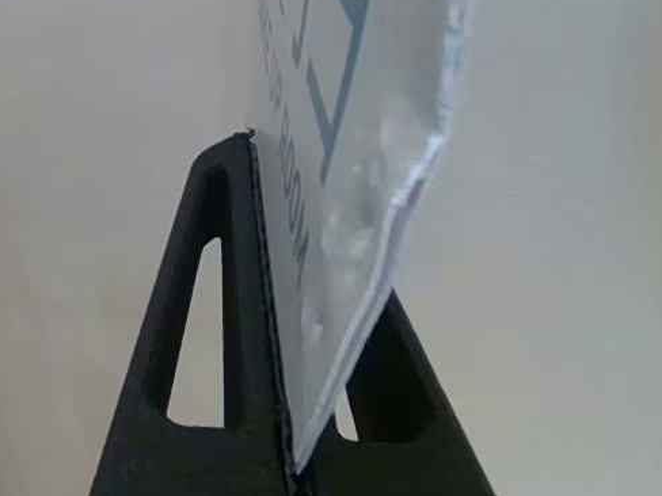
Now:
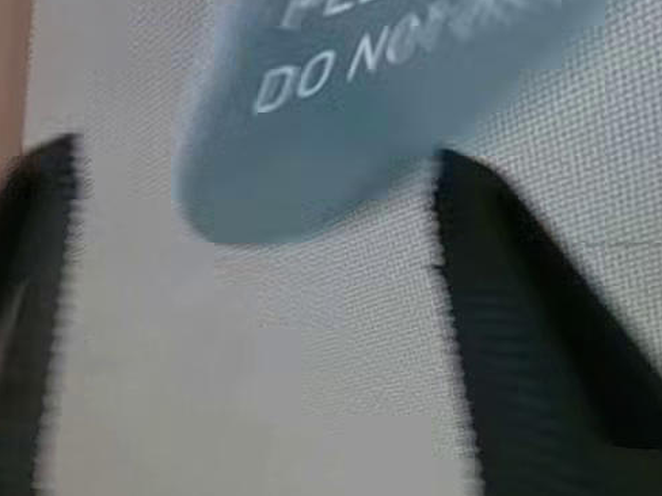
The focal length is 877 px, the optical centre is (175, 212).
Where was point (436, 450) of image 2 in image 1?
out of view
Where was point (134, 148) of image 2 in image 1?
out of view
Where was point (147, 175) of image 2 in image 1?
out of view
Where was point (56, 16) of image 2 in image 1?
out of view
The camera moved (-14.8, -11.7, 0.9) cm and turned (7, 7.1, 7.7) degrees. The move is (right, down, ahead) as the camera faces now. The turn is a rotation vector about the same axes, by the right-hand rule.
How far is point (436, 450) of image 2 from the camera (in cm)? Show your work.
Same point in image 1: out of view, so can't triangulate
Depth by eye ≈ 23.8 cm
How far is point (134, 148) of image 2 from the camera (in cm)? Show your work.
Same point in image 1: out of view, so can't triangulate
Depth by eye ≈ 25.3 cm
